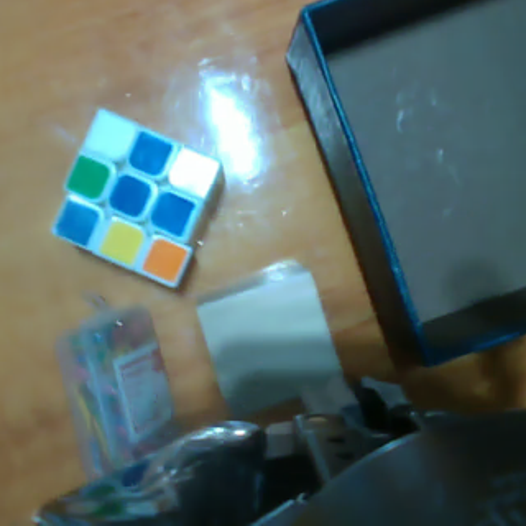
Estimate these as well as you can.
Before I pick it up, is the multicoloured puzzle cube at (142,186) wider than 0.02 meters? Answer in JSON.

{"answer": true}

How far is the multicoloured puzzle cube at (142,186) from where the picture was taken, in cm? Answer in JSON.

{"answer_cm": 30}

